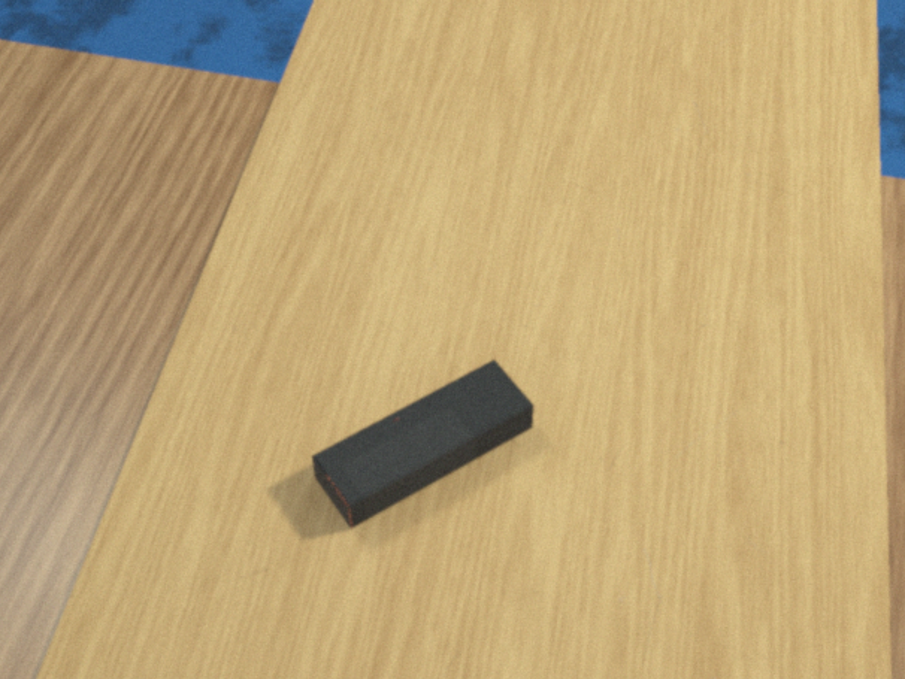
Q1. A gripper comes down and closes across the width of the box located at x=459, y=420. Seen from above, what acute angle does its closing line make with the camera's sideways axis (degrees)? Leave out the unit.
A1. 57

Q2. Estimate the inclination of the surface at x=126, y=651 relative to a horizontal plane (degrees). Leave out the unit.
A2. 0

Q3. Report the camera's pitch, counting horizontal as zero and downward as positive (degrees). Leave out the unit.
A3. 51

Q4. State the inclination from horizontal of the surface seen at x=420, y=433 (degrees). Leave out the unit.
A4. 0

